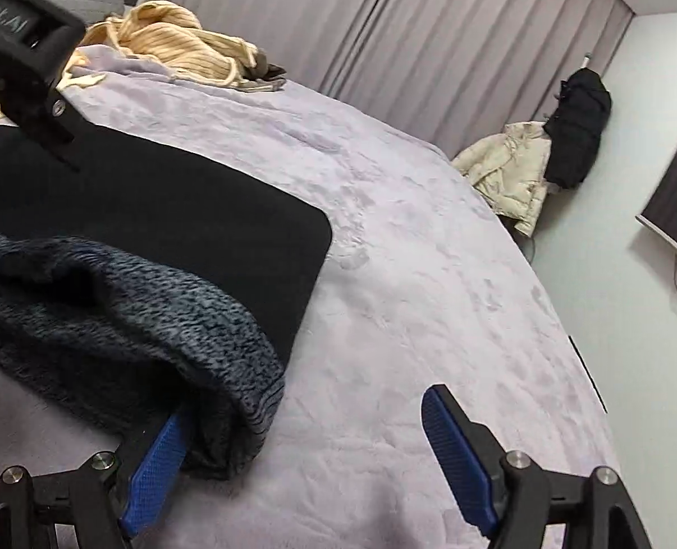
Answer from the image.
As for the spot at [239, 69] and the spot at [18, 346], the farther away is the spot at [239, 69].
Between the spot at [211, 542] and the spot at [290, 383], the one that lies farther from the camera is the spot at [290, 383].
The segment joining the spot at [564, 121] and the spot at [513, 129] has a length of 35.8 cm.
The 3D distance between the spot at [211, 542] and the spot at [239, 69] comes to 117.1 cm.
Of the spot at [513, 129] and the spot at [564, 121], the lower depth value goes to the spot at [564, 121].
